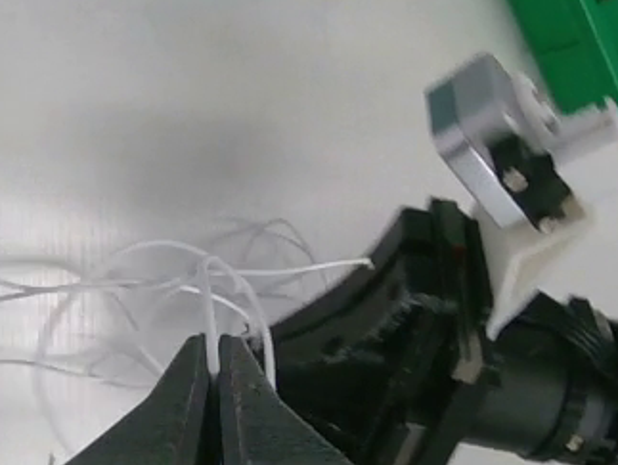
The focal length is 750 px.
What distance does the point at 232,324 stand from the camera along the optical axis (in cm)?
41.5

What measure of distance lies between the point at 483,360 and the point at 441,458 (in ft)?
0.153

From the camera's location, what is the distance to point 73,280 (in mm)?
371

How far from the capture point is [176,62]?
0.403 m

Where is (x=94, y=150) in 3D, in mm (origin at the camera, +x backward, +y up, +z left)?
(-379, 42, 110)

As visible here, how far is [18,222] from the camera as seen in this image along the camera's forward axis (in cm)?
35.8

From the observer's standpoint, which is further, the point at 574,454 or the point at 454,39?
the point at 454,39

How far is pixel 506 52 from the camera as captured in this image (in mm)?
514

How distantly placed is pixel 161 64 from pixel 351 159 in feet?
0.412

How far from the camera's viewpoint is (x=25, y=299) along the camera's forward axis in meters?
0.358

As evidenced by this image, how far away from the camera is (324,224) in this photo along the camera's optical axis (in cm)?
44.3

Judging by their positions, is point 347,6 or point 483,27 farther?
point 483,27

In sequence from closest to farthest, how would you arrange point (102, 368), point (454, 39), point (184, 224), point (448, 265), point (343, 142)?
point (448, 265) → point (102, 368) → point (184, 224) → point (343, 142) → point (454, 39)

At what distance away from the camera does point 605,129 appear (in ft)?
0.692

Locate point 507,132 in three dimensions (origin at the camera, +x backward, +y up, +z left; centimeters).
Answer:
(-21.4, 2.7, -5.4)

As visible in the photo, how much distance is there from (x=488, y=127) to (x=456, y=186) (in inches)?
10.93

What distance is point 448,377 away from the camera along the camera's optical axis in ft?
0.814

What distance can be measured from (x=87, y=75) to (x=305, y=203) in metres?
0.141

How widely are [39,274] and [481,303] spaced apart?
0.222m

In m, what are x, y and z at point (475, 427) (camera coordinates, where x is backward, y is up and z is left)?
(-0.262, -0.067, -0.057)

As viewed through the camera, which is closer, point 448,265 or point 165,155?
point 448,265

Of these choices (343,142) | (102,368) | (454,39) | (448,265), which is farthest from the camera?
(454,39)

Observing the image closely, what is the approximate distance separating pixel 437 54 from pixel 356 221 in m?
0.121
